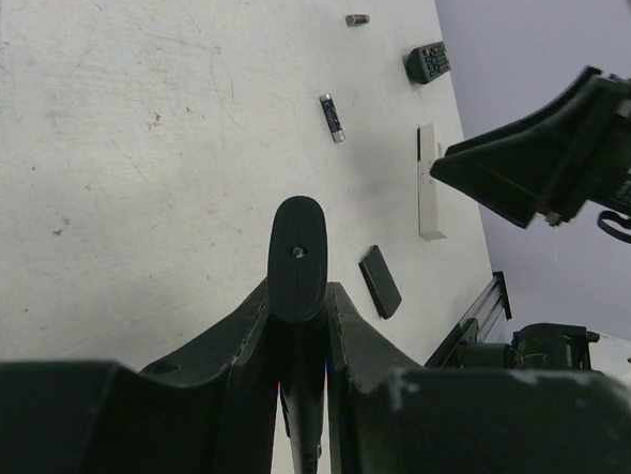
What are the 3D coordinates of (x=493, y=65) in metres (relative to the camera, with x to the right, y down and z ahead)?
(0.306, -0.293, 0.716)

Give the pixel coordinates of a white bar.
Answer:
(430, 182)

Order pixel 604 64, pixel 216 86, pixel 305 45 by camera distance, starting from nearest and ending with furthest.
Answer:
pixel 216 86
pixel 305 45
pixel 604 64

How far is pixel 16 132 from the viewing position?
175 millimetres

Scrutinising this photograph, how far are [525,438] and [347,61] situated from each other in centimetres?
43.8

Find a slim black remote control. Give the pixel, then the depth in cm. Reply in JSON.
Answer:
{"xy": [380, 281], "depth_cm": 39.7}

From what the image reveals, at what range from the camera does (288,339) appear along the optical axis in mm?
95

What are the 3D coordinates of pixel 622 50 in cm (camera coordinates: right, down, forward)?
(46.0, -27.8, 62.1)

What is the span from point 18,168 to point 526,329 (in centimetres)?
51.0

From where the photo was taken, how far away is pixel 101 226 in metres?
0.20

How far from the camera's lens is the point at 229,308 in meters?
0.25

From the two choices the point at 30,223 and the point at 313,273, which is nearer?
the point at 313,273

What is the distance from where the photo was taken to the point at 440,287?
539 millimetres

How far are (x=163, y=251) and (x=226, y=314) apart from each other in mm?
55

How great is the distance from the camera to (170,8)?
251 mm

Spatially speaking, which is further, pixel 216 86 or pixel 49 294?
pixel 216 86

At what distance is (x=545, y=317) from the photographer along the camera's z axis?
756 mm

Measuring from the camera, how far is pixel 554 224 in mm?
286

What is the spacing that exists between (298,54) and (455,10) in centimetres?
51.8
